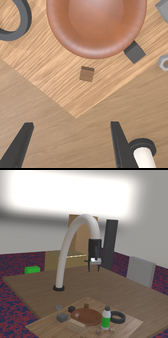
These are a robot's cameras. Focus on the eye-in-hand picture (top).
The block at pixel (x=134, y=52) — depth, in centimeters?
34.4cm
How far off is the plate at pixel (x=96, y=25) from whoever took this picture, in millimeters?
347mm
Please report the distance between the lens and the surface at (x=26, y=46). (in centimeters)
38.5cm
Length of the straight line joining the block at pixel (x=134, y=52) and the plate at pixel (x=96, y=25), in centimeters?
9.9cm
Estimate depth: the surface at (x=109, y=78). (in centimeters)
41.6cm
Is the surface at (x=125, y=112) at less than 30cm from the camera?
No
